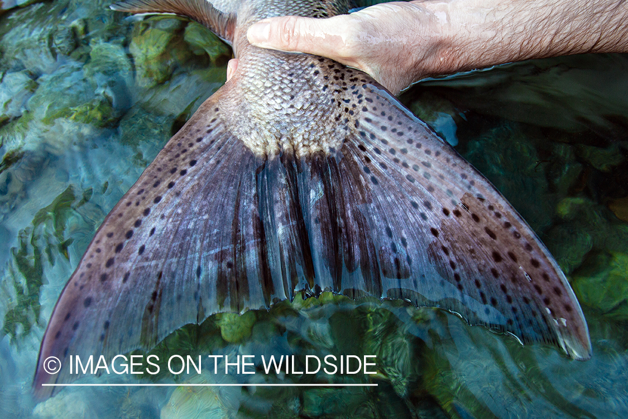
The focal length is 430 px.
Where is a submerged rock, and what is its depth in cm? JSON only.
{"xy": [236, 325], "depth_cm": 33.7}
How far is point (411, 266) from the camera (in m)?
0.282
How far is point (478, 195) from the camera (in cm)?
26.7
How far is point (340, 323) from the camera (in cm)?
33.7
